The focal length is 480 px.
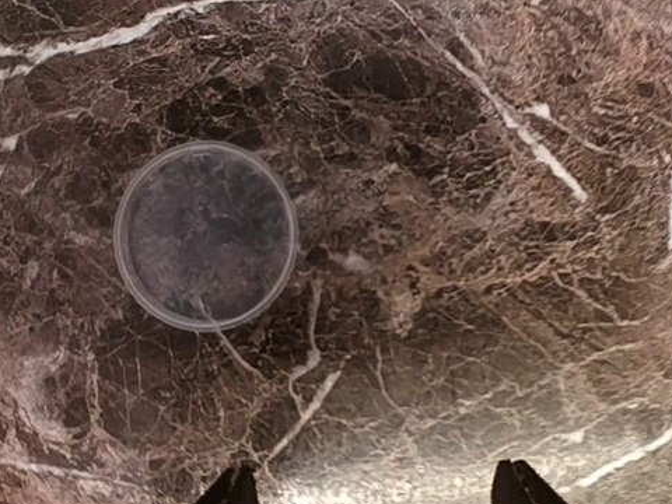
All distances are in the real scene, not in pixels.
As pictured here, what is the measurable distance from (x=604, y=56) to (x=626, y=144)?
0.043 m

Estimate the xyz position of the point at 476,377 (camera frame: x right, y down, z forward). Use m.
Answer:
(0.054, 0.049, 0.176)

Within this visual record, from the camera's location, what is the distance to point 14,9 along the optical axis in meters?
0.166

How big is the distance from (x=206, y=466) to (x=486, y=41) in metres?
0.203

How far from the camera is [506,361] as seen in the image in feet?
0.579

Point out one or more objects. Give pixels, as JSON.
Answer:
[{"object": "clear round lid", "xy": [206, 235]}]

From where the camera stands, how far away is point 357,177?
0.572 ft

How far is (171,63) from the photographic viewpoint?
0.560 ft

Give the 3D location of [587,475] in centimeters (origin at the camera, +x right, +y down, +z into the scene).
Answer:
(11.0, 10.1, 17.8)

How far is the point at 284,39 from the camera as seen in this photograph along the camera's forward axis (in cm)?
17.4

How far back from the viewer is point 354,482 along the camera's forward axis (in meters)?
0.171

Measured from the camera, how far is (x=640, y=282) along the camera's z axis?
0.182 m

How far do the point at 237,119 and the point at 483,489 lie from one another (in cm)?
17.6

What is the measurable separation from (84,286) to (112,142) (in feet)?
0.183

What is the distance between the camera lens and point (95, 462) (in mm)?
165
